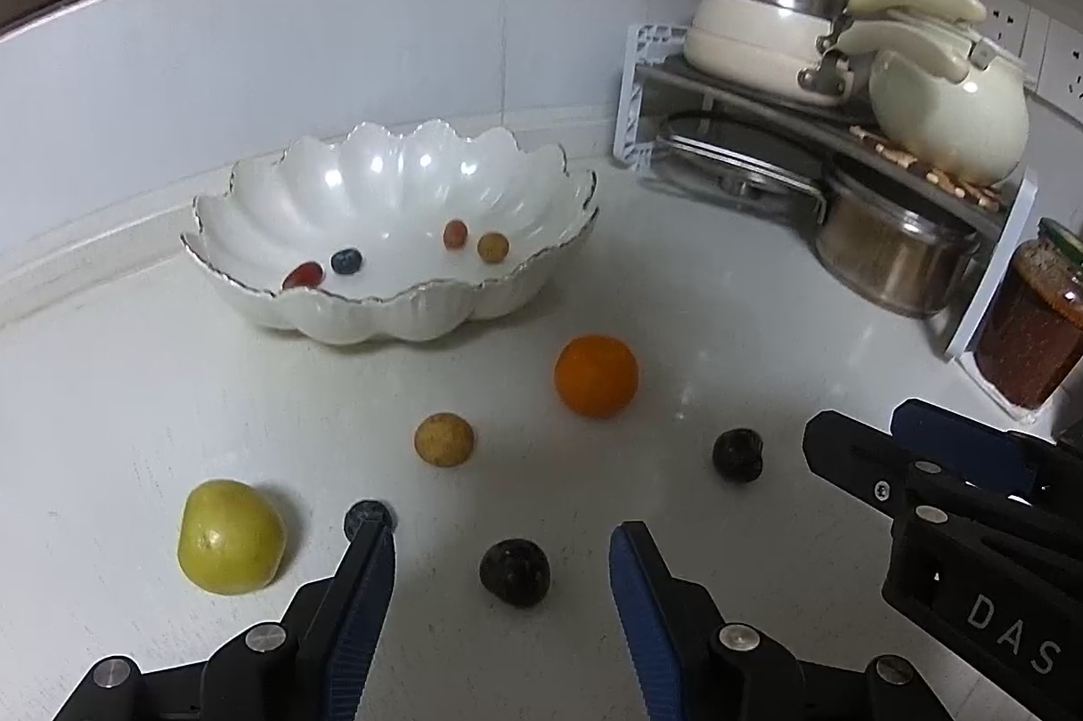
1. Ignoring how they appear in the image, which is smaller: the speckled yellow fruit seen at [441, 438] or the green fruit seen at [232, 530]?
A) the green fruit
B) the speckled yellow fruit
B)
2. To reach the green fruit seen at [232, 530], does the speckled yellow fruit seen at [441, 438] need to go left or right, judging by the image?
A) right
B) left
B)
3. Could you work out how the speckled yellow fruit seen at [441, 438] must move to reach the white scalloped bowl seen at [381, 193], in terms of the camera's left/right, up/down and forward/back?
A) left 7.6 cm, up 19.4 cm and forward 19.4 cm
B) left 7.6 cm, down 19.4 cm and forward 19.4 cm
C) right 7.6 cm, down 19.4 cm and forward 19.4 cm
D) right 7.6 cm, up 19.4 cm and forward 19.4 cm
A)
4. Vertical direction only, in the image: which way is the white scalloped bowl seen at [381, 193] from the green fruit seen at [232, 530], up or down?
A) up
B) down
A)
